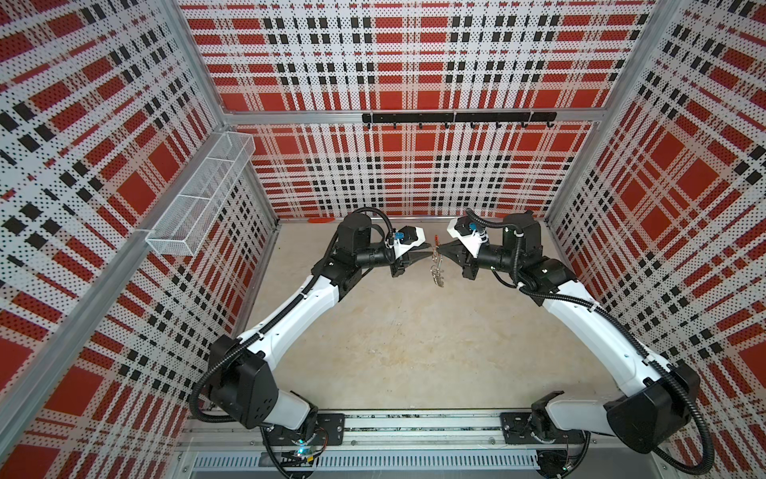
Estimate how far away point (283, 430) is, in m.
0.609
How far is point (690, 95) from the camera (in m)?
0.675
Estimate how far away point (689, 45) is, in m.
0.677
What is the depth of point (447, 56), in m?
0.808
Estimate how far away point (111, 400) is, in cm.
57.5
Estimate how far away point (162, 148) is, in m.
0.714
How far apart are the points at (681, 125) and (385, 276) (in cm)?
79.0
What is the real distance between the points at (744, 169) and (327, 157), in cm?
107.3
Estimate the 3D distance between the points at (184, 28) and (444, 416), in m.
1.210
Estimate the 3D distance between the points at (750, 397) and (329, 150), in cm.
122.2
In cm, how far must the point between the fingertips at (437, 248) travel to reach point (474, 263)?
10.5
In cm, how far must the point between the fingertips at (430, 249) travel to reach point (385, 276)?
12.5
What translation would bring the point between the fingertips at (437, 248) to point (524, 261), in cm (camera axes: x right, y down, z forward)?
14.9, 2.3, -14.4
